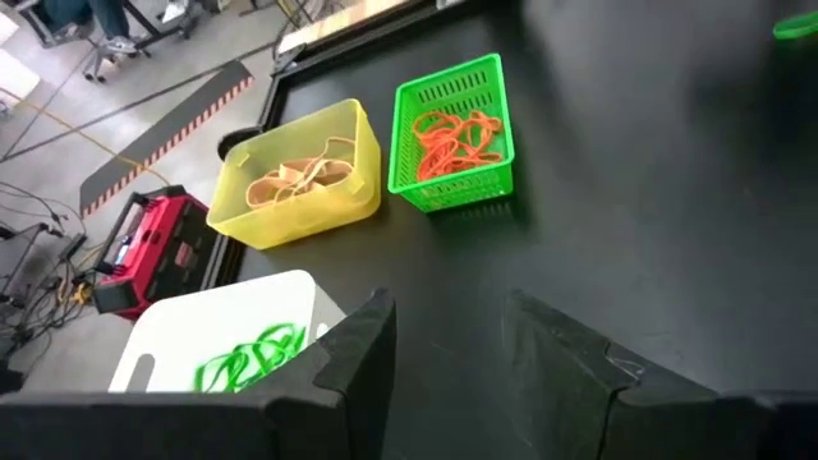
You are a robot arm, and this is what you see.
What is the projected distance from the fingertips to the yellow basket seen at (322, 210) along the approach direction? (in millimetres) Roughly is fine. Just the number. 314
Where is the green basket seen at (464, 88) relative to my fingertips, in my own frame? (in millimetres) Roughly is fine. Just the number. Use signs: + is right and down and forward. [44, -50, 375]
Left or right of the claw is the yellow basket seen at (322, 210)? left
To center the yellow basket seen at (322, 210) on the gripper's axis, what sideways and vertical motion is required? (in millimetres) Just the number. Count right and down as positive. [-104, 68]
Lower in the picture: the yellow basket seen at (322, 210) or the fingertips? the fingertips
